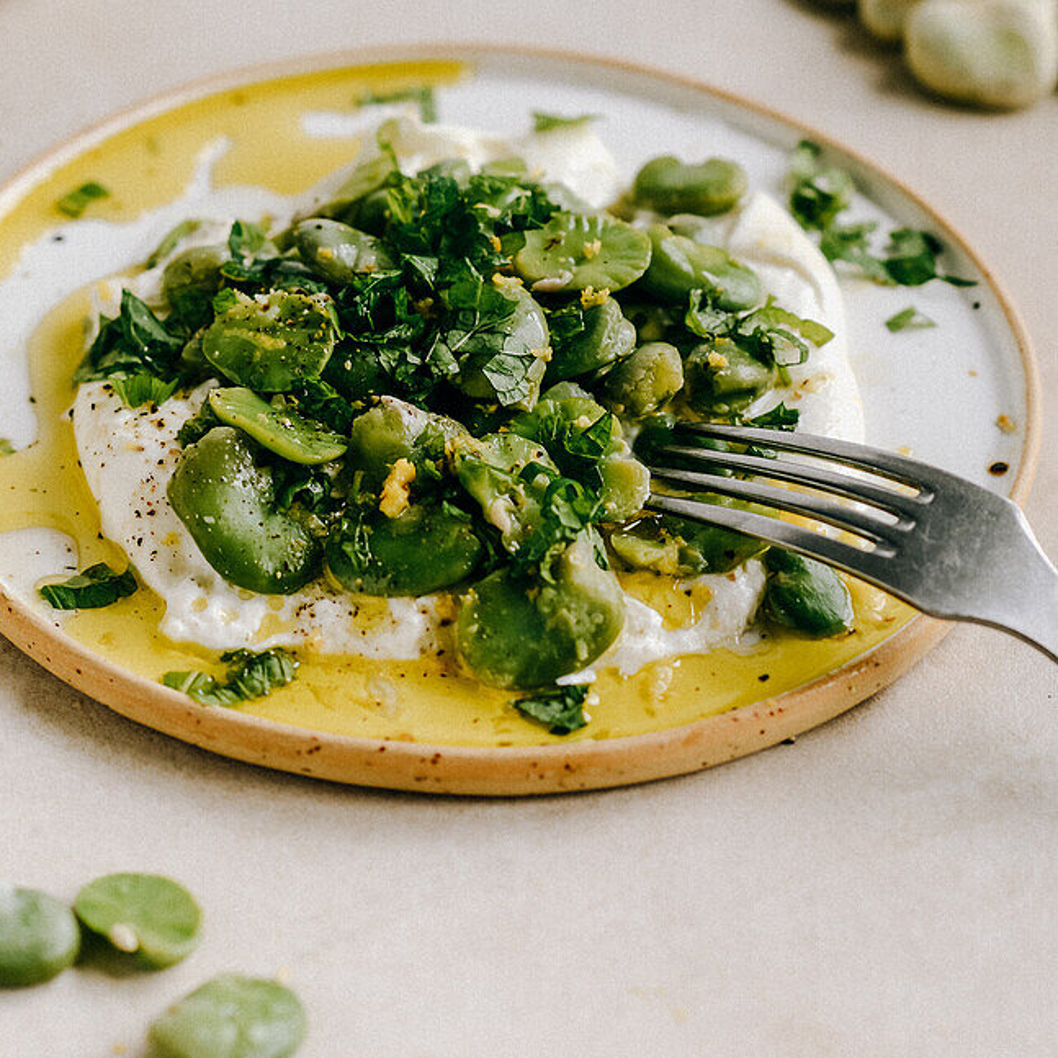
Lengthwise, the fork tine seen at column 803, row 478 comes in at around 1.6 inches.
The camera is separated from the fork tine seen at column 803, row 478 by 15.0 inches.
